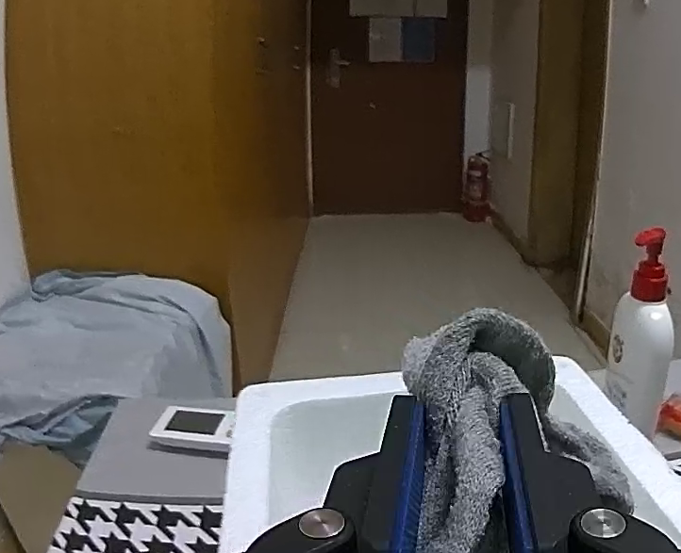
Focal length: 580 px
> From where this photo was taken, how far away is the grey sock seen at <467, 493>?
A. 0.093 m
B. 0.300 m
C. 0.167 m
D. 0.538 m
A. 0.093 m
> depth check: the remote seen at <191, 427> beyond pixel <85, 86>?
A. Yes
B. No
B. No
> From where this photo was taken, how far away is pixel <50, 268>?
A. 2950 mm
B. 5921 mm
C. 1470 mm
C. 1470 mm
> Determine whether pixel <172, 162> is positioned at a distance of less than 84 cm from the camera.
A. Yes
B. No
B. No
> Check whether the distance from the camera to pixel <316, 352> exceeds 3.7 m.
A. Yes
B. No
B. No
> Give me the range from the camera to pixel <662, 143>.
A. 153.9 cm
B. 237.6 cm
A. 153.9 cm
